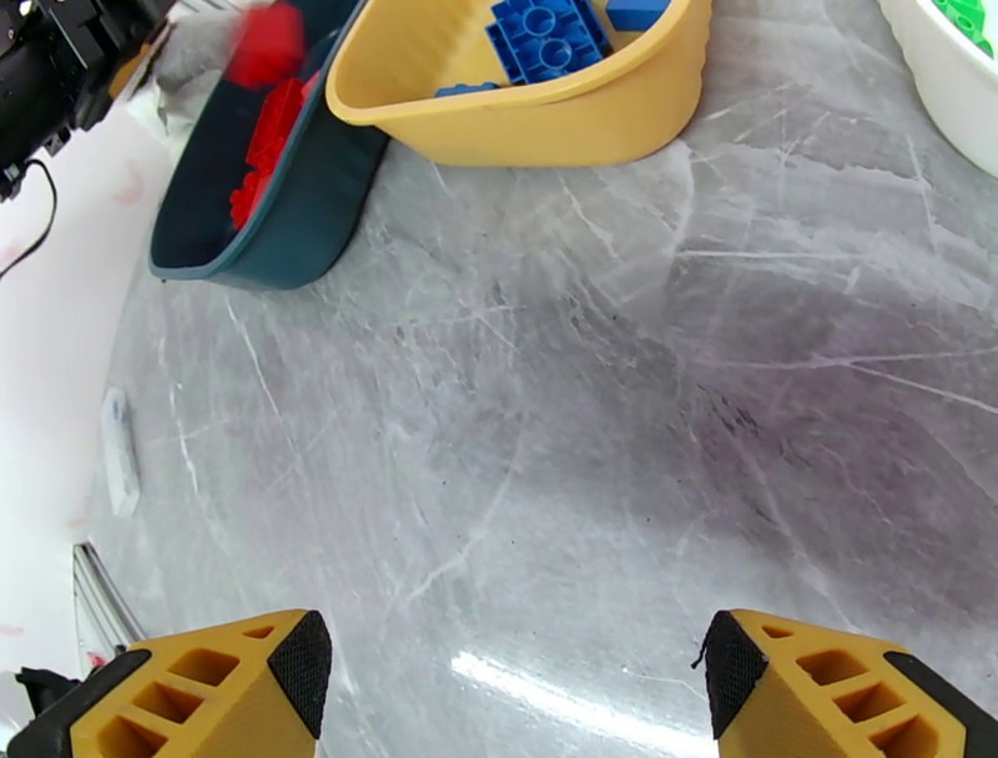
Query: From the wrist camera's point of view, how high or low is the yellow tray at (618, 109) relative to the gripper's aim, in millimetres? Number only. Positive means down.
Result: -93
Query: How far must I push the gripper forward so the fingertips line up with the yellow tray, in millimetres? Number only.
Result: 112
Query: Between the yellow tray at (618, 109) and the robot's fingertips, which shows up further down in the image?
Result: the robot's fingertips
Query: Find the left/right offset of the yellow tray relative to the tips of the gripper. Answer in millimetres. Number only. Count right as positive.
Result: 31
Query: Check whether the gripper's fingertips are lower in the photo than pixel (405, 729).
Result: no
